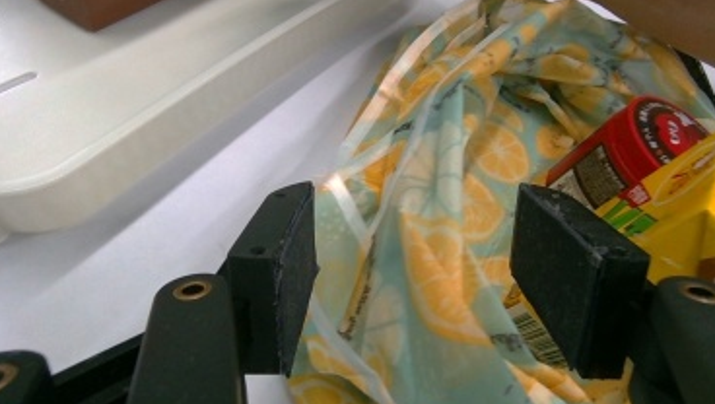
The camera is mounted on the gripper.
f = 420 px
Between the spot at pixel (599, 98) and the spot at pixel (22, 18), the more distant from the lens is the spot at pixel (599, 98).
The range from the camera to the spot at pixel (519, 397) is 10.2 cm.
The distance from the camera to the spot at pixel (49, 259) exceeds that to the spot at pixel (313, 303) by 3.1 cm.
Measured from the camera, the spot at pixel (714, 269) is 12.3 cm away.
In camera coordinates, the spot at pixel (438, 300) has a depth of 11.8 cm.
